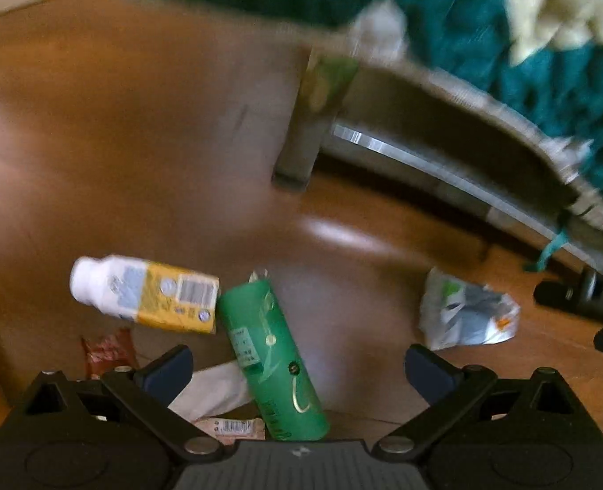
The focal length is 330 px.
Depth-wise, of the surface at [254, 206] and the surface at [291, 73], the nearer is the surface at [254, 206].
Depth-wise, of the surface at [433, 486] and the surface at [39, 241], the nearer is the surface at [433, 486].
As the crow flies, the surface at [433, 486] to the surface at [291, 73] is 16.9 in.
Going straight from the surface at [348, 197] to the surface at [39, 241] covers 13.4 in.
